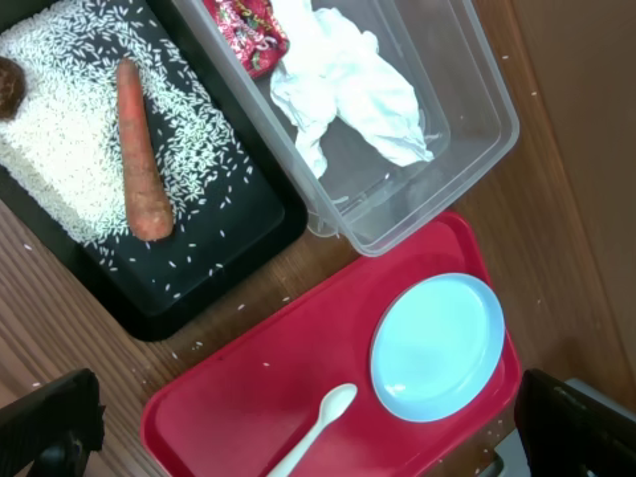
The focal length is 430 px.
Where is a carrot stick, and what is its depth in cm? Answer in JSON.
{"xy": [149, 216], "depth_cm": 34.3}
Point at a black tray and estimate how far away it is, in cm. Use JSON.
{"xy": [264, 223], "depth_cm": 41.5}
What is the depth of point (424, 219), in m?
0.353
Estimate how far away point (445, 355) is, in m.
0.528
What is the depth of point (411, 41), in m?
0.421
